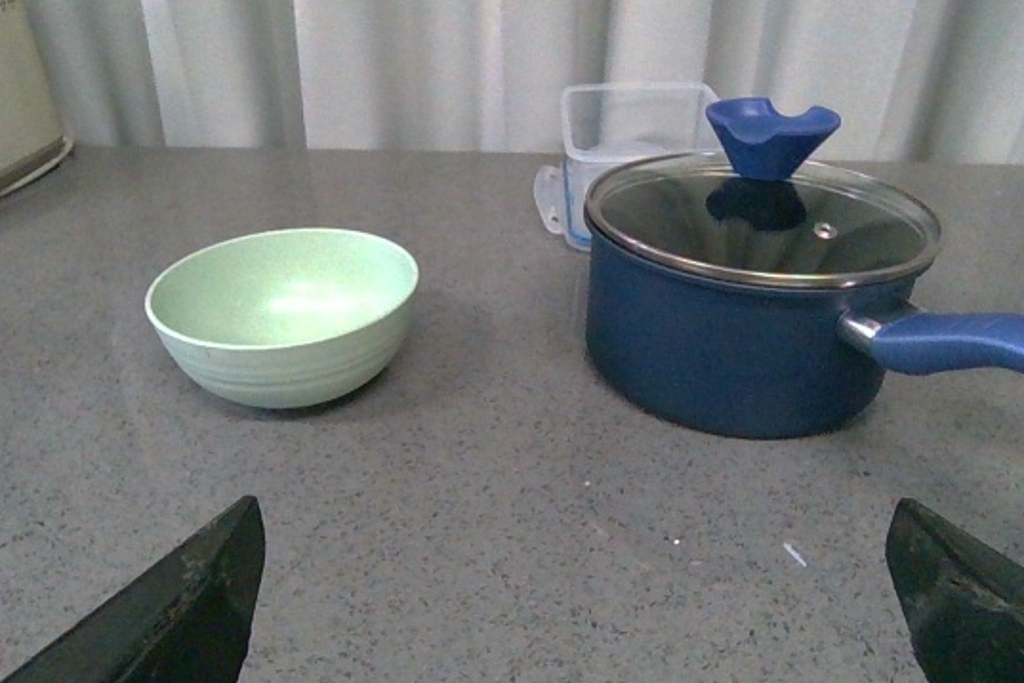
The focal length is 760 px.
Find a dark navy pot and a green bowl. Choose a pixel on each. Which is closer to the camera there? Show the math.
Dark navy pot: at (756, 306), depth ≈ 32.2 cm
Green bowl: at (283, 311), depth ≈ 44.0 cm
Comparison: 32.2 < 44.0
Closer to the camera: dark navy pot
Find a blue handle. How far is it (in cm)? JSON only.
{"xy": [994, 348], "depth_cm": 27.0}
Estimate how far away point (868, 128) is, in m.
0.744
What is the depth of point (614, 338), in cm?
38.5
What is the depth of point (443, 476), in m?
0.343
